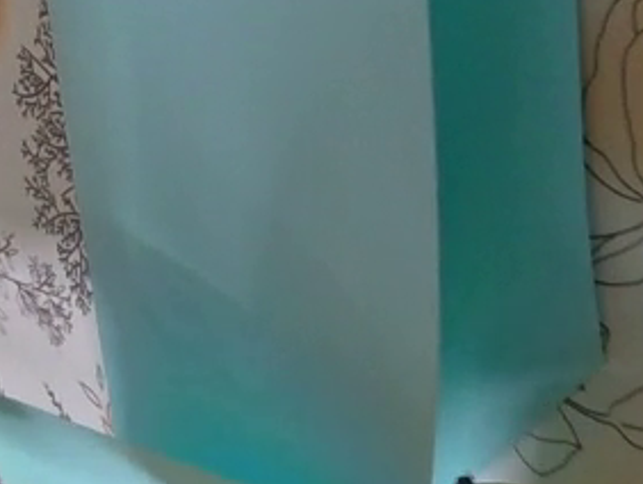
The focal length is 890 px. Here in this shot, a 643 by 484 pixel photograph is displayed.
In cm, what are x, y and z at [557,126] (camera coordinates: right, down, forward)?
(2.2, -1.1, 8.4)

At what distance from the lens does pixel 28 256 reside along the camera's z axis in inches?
7.02

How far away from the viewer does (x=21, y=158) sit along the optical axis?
0.17 m

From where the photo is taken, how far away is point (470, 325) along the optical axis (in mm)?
88

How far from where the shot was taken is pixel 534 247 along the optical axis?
86mm

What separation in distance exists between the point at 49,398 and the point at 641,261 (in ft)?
0.45

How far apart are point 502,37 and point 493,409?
37 millimetres

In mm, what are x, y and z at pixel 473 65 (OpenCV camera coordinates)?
(14, -16, 81)

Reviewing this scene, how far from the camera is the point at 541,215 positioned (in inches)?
3.35

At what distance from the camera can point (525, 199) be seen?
0.08 metres

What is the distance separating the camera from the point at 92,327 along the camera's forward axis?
165mm

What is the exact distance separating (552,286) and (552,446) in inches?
0.81

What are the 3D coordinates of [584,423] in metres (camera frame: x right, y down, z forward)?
(0.027, 0.018, 0.094)

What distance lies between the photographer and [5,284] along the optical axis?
0.622 feet

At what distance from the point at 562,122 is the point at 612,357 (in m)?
0.02

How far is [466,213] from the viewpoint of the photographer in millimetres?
84
